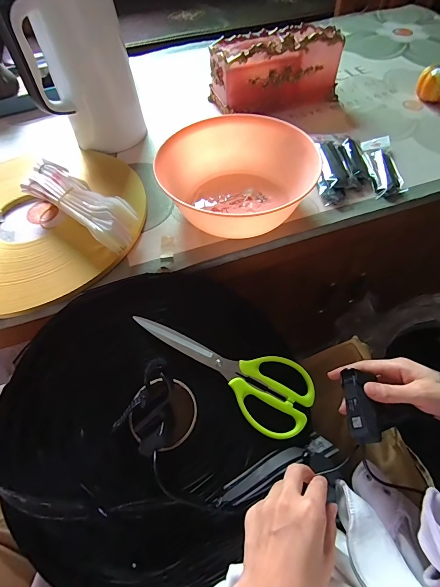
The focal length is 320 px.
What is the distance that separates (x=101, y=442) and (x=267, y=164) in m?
0.489

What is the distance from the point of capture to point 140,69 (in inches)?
34.38

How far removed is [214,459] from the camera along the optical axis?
37.5 centimetres

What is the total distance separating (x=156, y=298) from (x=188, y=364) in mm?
99

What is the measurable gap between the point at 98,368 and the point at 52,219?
0.298 metres

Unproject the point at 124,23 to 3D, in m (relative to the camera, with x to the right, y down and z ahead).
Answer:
(-0.448, -1.263, 1.483)

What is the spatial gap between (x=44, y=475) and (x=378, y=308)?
71.8 cm

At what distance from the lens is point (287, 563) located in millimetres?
239

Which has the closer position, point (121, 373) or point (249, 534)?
point (249, 534)

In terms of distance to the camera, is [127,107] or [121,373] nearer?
[121,373]

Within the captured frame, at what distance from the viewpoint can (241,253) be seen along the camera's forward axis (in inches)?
19.31

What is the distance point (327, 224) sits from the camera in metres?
0.509

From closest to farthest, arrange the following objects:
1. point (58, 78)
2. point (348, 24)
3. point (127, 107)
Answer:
point (58, 78) < point (127, 107) < point (348, 24)

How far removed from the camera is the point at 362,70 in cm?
79.0

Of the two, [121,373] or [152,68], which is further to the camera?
[152,68]

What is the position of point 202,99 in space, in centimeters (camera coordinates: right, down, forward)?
(-4.3, -47.4, 77.2)

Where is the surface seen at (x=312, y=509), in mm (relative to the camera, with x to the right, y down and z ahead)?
(76, 178, 260)

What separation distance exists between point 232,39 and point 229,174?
0.351m

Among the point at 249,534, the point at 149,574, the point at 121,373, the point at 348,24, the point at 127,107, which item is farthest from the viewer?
the point at 348,24

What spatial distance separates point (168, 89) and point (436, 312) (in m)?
0.845

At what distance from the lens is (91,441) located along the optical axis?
365 millimetres

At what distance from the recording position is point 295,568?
0.238 metres

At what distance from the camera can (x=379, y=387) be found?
347 millimetres
